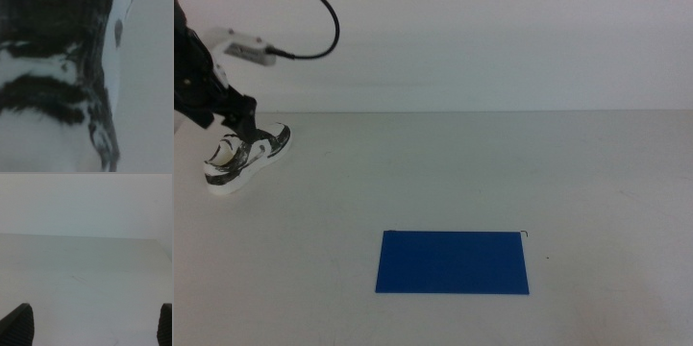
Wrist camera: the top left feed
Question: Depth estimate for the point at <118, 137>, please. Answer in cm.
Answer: 21.0 cm

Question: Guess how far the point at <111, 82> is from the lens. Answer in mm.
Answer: 201 mm

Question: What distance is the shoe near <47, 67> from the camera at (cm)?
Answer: 14.8 cm

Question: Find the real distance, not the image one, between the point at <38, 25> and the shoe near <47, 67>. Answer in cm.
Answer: 1.3 cm

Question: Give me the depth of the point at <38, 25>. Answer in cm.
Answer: 15.0 cm

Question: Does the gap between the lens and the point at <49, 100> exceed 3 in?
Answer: Yes

